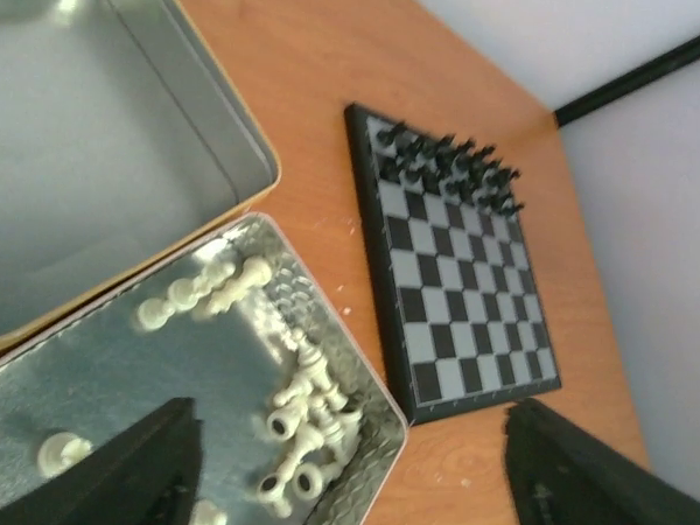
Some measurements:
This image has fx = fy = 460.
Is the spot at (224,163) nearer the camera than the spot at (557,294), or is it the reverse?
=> The spot at (224,163)
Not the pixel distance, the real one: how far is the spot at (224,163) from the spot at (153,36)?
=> Roughly 8.7 cm
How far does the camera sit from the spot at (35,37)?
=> Roughly 25.0 cm
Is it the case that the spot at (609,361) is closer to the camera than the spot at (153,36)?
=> No
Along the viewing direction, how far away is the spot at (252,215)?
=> Roughly 25.3 cm
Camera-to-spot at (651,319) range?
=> Roughly 77.4 cm
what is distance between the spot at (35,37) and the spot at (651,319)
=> Roughly 89.4 cm
